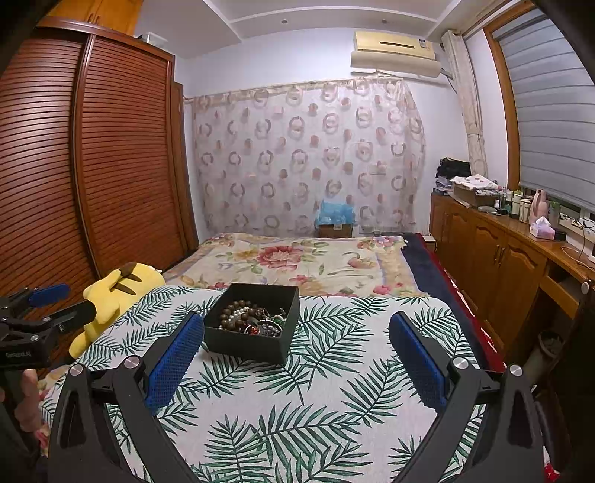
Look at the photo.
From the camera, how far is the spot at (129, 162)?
0.87m.
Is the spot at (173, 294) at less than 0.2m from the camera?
No.
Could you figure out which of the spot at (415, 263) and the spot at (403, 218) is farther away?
The spot at (403, 218).
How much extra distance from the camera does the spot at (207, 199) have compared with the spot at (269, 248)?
0.83m.
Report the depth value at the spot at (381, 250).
1.30m.
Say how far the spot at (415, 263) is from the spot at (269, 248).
0.88m.
